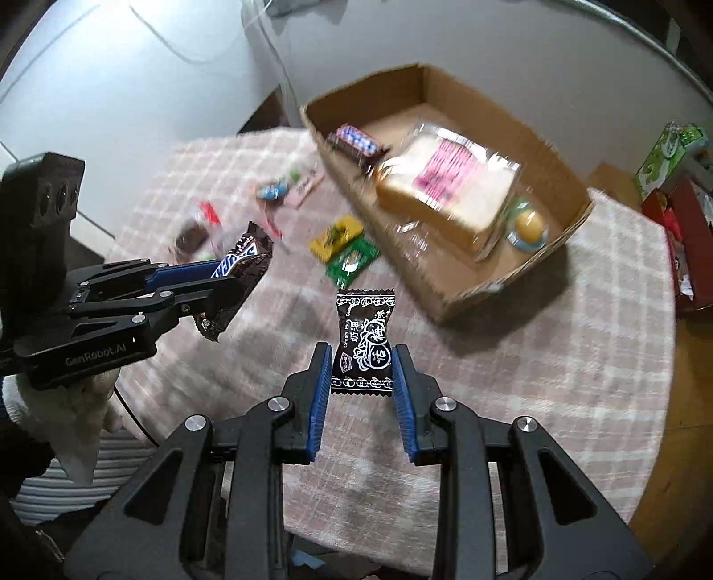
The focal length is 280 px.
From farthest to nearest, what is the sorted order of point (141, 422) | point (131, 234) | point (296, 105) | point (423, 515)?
point (296, 105)
point (131, 234)
point (141, 422)
point (423, 515)

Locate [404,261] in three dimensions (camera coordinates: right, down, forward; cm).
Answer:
(2.9, -1.4, 17.4)

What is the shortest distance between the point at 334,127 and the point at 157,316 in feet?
0.932

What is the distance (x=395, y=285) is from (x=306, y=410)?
0.517ft

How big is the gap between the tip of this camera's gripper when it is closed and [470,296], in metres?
0.078

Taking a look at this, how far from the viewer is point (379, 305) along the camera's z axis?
5.09 inches

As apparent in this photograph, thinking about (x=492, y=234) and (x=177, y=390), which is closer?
(x=492, y=234)

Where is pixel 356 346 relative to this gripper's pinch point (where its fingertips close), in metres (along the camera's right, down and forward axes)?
(-0.002, -0.007, -0.007)

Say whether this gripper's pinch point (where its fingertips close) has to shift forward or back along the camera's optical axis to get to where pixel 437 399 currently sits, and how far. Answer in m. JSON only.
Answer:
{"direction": "back", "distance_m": 0.050}

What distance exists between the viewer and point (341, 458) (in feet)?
0.580

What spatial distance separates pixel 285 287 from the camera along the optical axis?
24.3cm

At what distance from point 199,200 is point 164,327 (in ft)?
0.920

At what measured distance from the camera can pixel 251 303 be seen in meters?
0.243

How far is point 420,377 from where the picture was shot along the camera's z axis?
9.6cm

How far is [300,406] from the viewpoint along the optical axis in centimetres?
8.0

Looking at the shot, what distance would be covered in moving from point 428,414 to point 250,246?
5.17 inches

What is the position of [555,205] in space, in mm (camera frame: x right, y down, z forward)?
(182, -71, 199)

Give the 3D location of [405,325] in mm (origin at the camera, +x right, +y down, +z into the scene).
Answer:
(37, 33, 210)

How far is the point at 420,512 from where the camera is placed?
0.484 feet

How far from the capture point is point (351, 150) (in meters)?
0.261

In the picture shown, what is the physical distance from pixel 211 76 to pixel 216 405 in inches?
26.52

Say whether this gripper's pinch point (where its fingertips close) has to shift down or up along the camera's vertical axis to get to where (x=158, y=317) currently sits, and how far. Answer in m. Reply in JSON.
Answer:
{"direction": "up", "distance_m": 0.020}

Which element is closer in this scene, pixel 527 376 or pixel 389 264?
pixel 527 376

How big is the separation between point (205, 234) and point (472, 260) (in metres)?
0.291

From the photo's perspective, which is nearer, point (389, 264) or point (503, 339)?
point (503, 339)

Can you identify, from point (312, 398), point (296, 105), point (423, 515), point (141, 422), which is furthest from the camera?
point (296, 105)

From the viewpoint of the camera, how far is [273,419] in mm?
70
